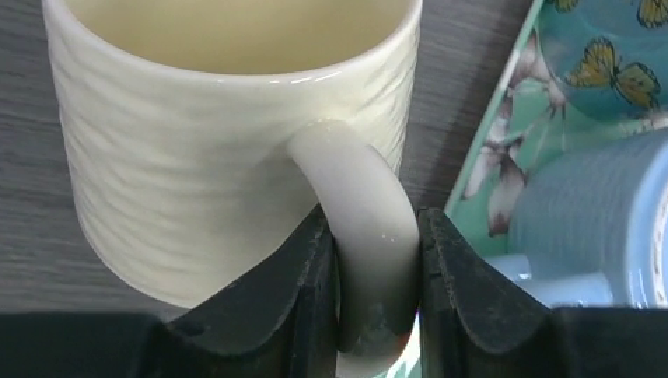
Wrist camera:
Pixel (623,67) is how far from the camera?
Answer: Approximately 23.8 centimetres.
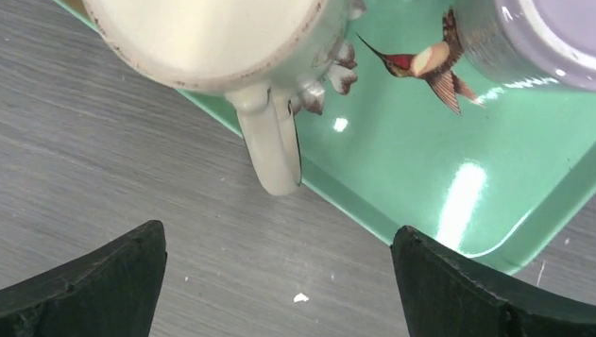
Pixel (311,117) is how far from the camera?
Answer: Approximately 26.0 centimetres.
